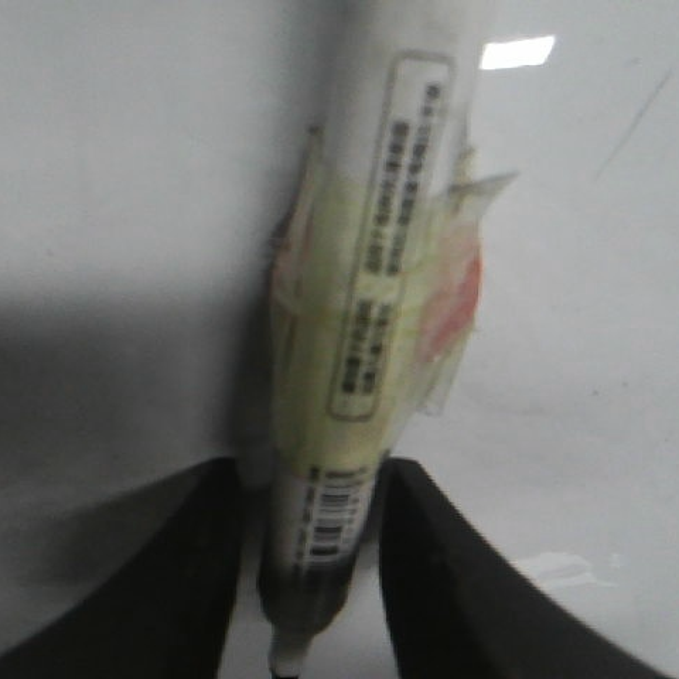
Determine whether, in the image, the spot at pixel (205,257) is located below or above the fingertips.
above
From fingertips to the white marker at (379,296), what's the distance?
5.0 cm
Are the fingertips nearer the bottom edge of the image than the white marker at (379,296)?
yes
